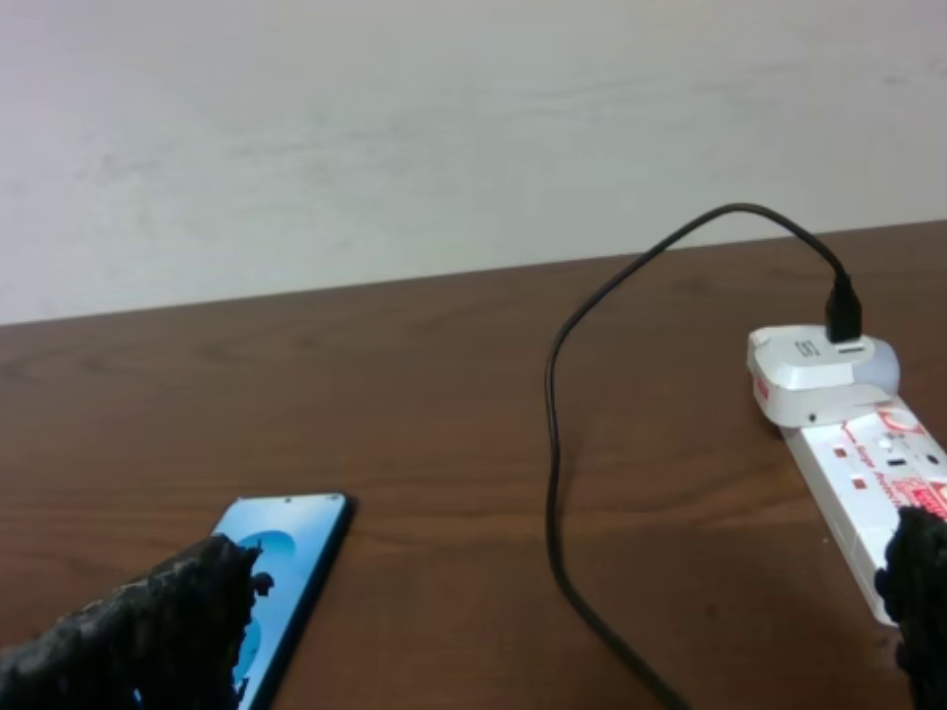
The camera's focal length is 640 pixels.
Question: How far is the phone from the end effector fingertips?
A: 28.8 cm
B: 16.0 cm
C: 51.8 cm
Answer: A

